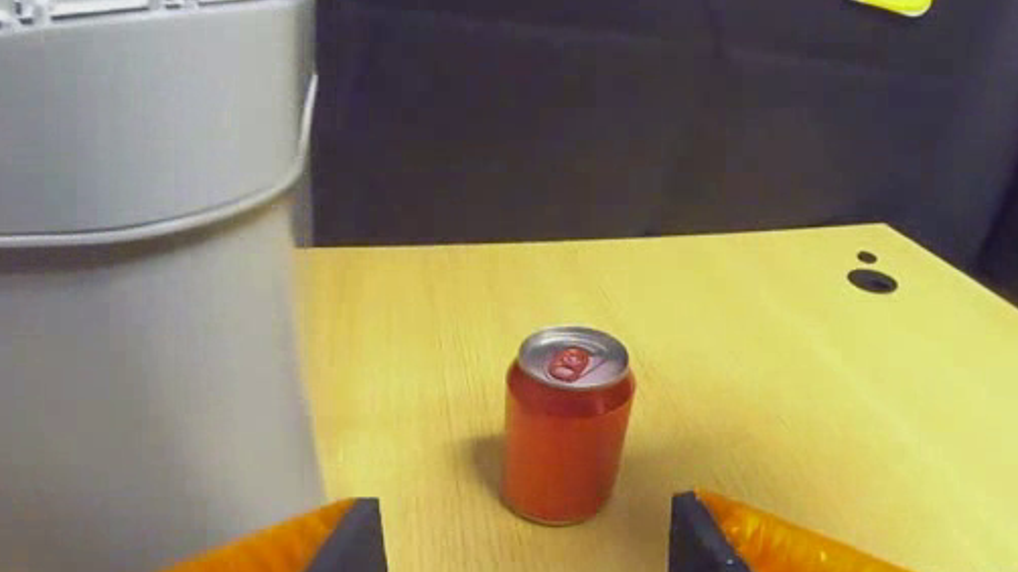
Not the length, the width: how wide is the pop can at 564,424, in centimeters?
5.9
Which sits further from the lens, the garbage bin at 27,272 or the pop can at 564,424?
pop can
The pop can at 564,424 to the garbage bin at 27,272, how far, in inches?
9.7
